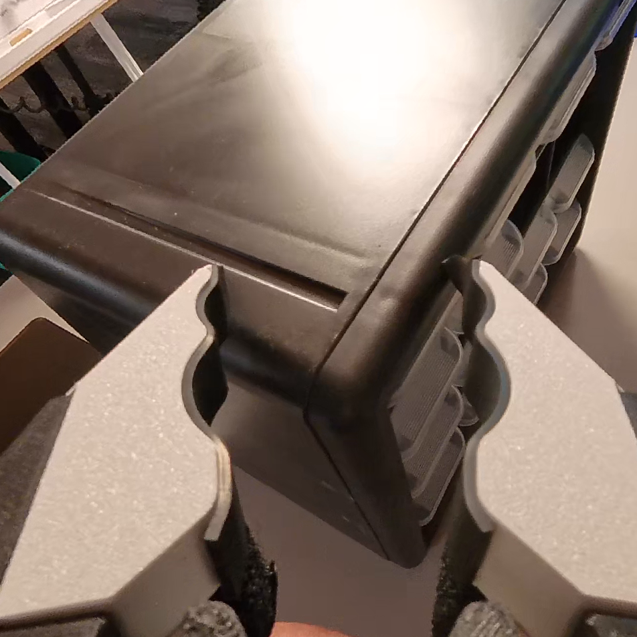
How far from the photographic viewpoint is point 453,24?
198 millimetres

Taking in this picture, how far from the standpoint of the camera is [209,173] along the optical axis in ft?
0.594

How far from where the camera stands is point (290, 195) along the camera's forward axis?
167 millimetres

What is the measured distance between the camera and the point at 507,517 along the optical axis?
6.9 cm

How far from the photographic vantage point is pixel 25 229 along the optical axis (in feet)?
0.615

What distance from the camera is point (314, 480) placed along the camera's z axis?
20.8 centimetres

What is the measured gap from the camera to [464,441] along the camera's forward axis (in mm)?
284

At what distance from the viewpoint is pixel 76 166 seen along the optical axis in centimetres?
19.9

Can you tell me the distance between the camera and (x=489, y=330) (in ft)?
0.349
